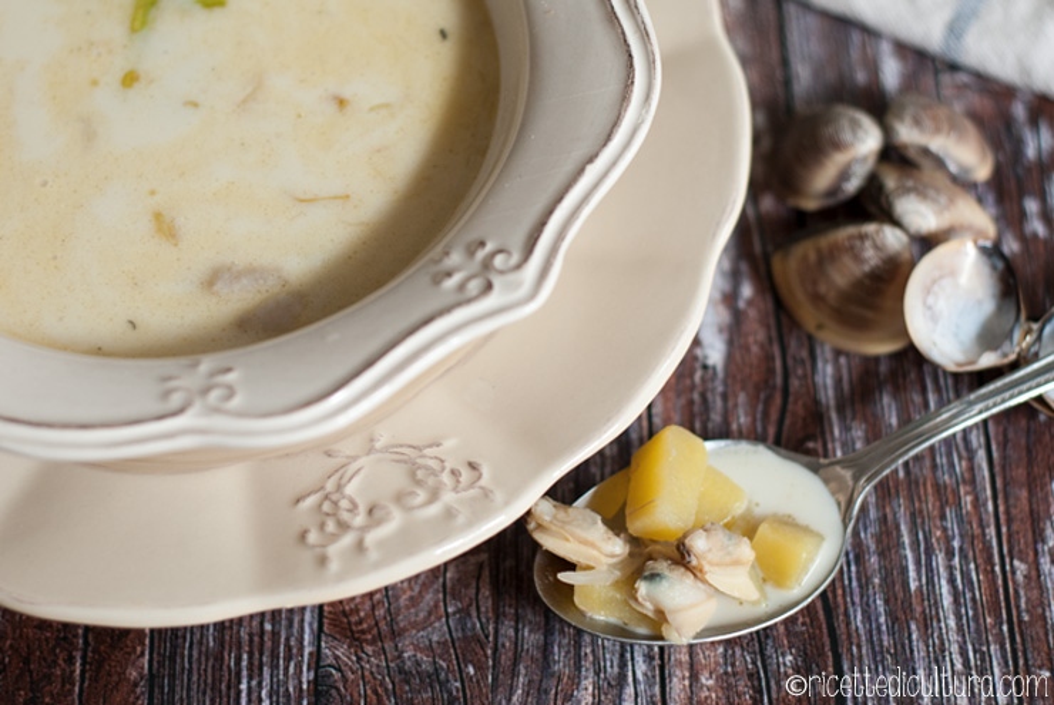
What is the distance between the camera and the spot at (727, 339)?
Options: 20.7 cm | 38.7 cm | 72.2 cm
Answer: 38.7 cm
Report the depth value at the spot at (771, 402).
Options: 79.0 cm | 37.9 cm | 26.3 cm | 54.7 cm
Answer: 37.9 cm
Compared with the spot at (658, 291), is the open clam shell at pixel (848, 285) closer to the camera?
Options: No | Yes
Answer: No
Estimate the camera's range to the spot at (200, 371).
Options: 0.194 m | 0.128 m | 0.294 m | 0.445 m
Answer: 0.294 m
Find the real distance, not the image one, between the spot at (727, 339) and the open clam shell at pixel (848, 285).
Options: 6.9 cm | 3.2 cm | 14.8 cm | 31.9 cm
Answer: 3.2 cm
